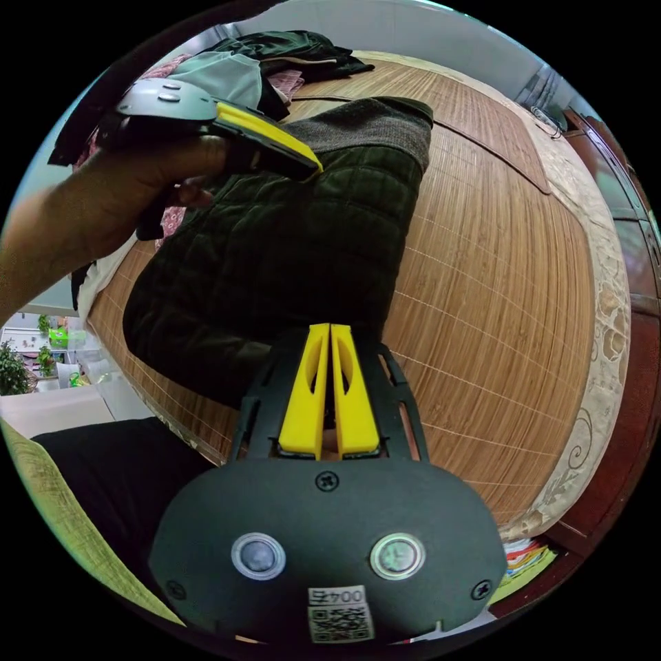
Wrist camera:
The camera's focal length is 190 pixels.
Operator: Is point <434, 177> more in the foreground than point <365, 195>?
[A] Yes
[B] No
Robot: [B] No
Operator: What is the distance between the camera and point <300, 267>?
[A] 136 millimeters
[B] 341 millimeters
[C] 539 millimeters
[D] 216 millimeters
Robot: [A] 136 millimeters
Operator: quick q: point <334, 289> under 200 millimeters from the cam?
[A] Yes
[B] No
Robot: [A] Yes
Operator: How far off is point <239, 377> from whoever took this picture?
[A] 80 millimeters
[B] 139 millimeters
Robot: [B] 139 millimeters
Operator: Distance, point <421, 243> to point <269, 206>?
[A] 100 millimeters
[B] 36 millimeters
[C] 60 millimeters
[D] 165 millimeters
Robot: [D] 165 millimeters
Operator: Tell me if point <421, 243> is nearer to the camera than 100 millimeters.
[A] No
[B] Yes
Robot: [A] No
